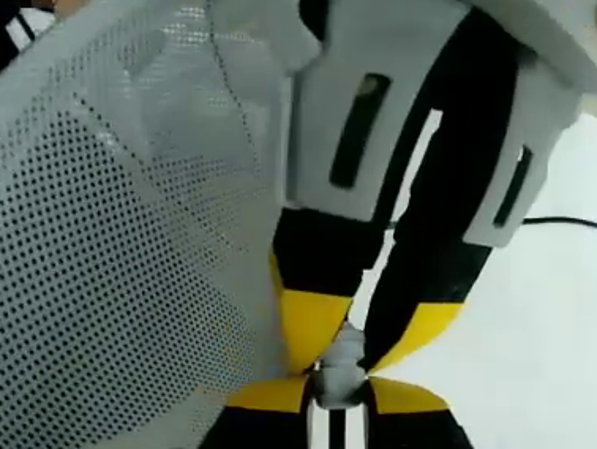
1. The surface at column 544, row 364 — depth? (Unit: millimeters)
223
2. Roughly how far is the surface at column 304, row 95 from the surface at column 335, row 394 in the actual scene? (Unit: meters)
0.093
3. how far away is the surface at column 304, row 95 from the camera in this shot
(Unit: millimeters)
62
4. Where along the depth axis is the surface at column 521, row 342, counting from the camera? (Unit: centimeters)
23.6
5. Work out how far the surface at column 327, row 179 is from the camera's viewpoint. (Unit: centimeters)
7.0
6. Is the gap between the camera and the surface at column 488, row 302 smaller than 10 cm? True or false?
False.
